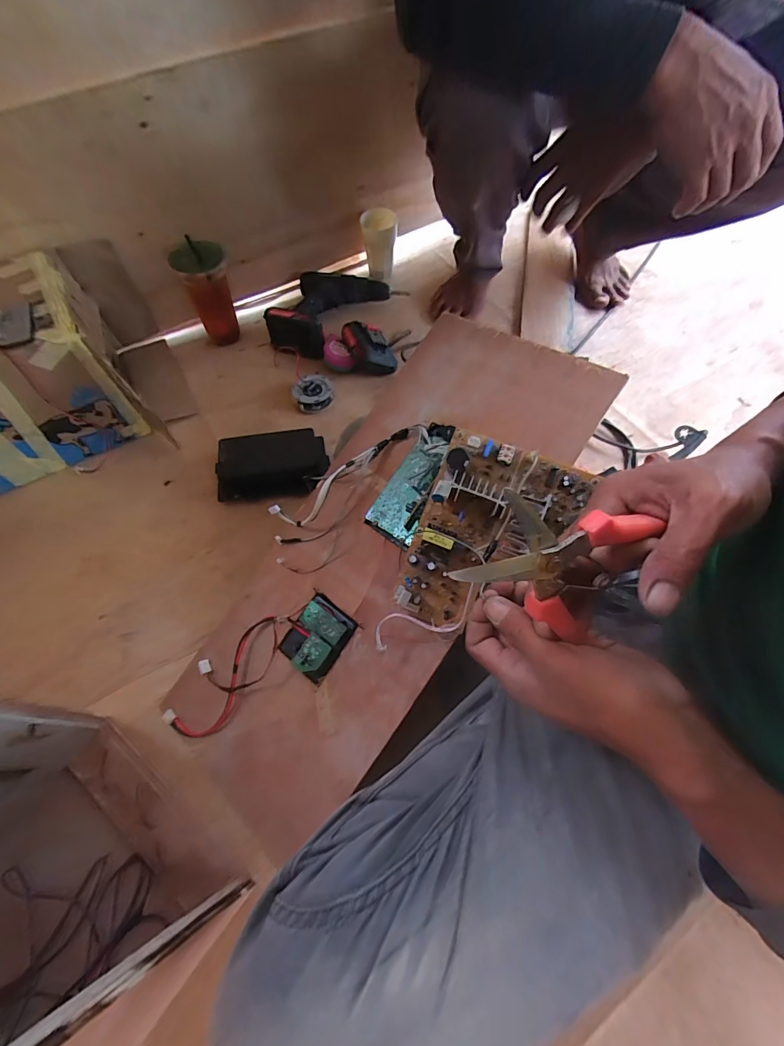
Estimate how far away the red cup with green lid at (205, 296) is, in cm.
74.9
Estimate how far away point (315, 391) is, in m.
0.719
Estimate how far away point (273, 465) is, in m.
0.625
